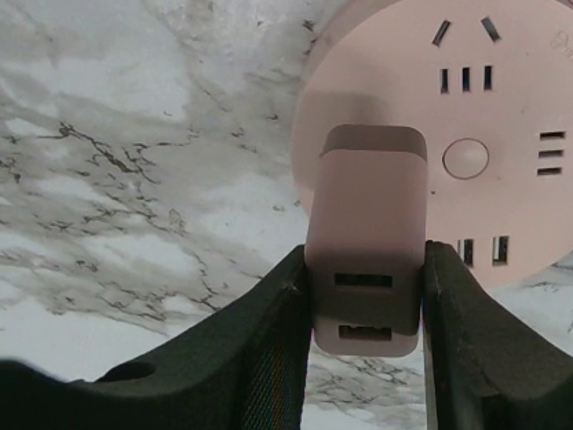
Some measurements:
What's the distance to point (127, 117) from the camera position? 21.5 cm
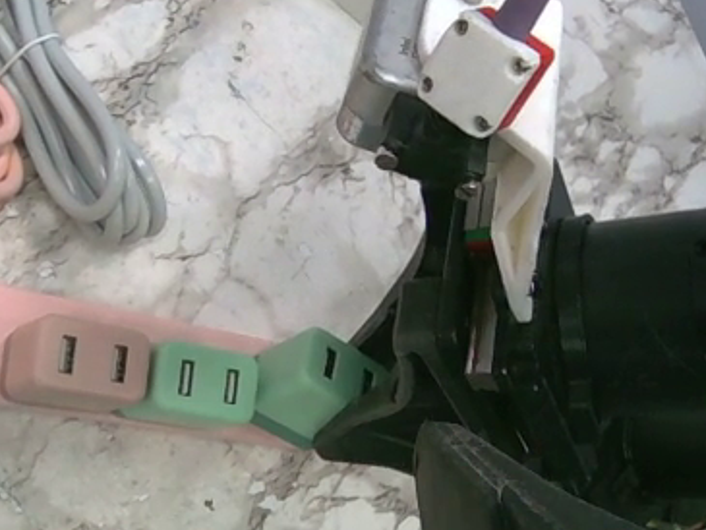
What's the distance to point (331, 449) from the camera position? 30.9 cm
